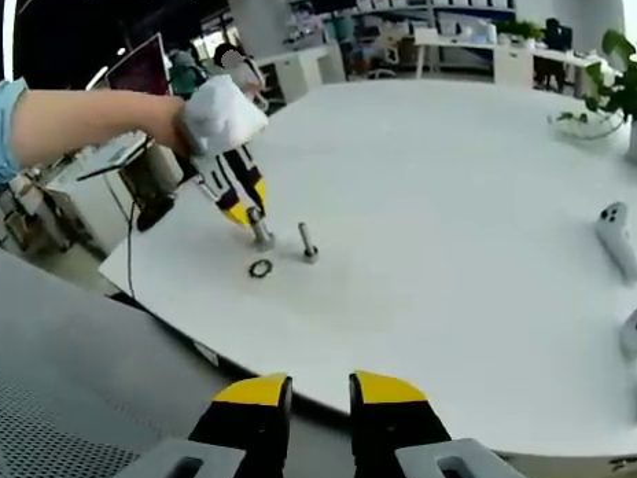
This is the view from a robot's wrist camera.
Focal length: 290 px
[request] For this image, determine the depth of point (62, 236).
[reply] ~2.862 meters.
[request] Quick one: point (224, 258) or point (246, 13), which is farther out from the camera?
[reply] Point (246, 13).
[request] closer one? point (438, 179) / point (279, 169)
[reply] Point (438, 179).
[request] Range to point (238, 121)?
[reply] ~0.256 meters.
[request] So how far away from us is point (239, 139) in this picture?
[reply] ~0.268 meters.
